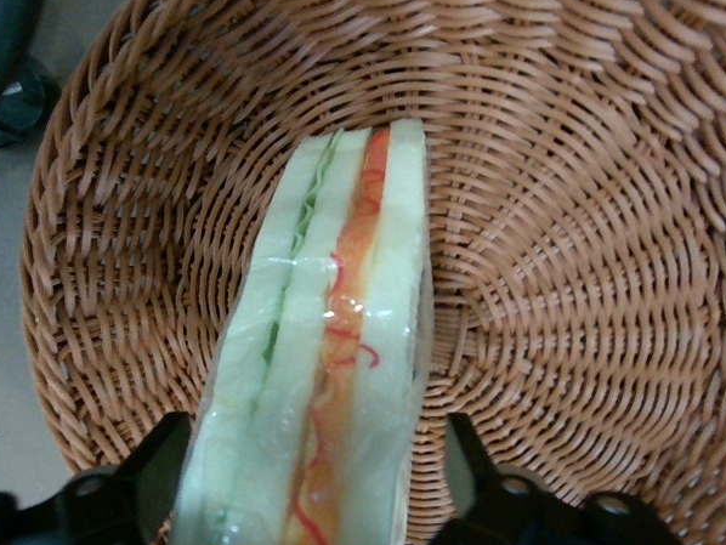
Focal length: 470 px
Tell me how far into the scene the basket at (x=571, y=217) sits, measured from the camera.
17.4 centimetres
How far off is the sandwich at (x=329, y=340) from whoever took this picture?
12.1 centimetres
Distance of the surface at (x=515, y=22) from the lens?
15.8 centimetres
